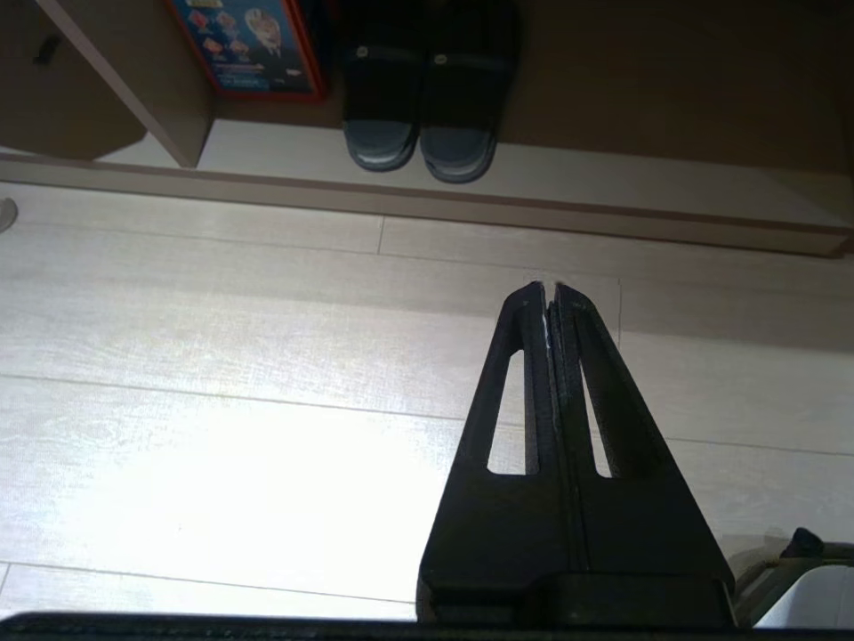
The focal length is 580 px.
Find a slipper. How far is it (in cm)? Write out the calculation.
Location: (472, 65)
Endpoints: (425, 82), (507, 96)
Span in the image = sqrt((507 - 425)**2 + (96 - 82)**2) = 83 px
Actual span ~ 9.8 cm
Distance = focal length * actual span / span in the image = 580 * 9.8 / 83 = 68.5 cm
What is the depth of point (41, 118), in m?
0.698
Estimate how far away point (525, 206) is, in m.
0.693
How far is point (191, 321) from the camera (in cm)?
69.8
